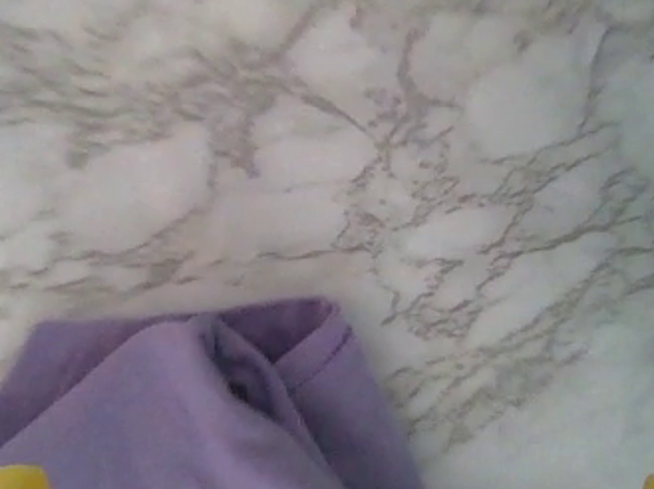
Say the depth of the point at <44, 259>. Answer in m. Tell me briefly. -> From the lens, the point at <44, 259> is about 0.19 m away.
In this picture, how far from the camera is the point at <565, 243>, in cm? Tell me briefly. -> Looking through the camera, the point at <565, 243> is about 18 cm away.
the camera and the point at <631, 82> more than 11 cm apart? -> Yes
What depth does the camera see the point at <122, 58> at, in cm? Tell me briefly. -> In this image, the depth of the point at <122, 58> is roughly 18 cm.
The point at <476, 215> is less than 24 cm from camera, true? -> Yes
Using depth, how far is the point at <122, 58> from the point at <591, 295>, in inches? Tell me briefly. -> The Euclidean distance from the point at <122, 58> to the point at <591, 295> measures 5 in.
